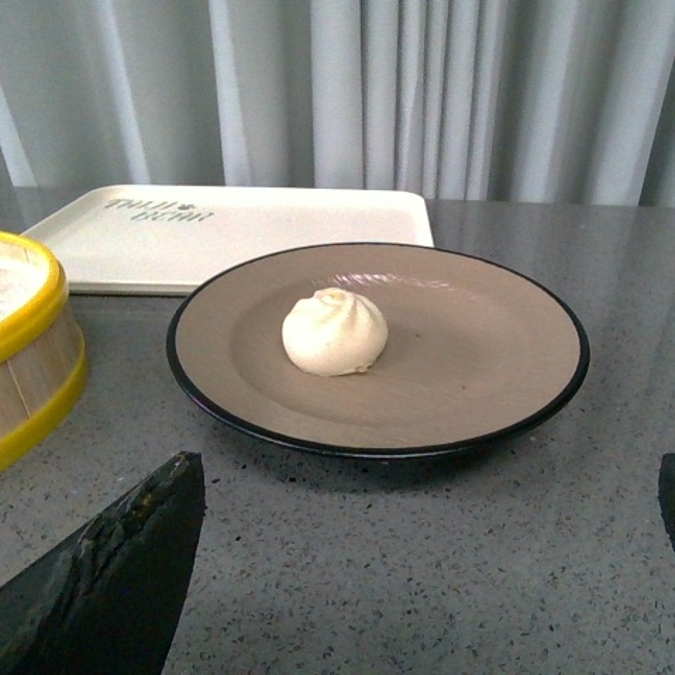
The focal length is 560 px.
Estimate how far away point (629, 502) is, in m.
0.26
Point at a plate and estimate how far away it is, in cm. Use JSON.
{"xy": [515, 353], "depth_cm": 31.4}
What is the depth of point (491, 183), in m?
0.71
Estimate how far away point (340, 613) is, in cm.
21.1
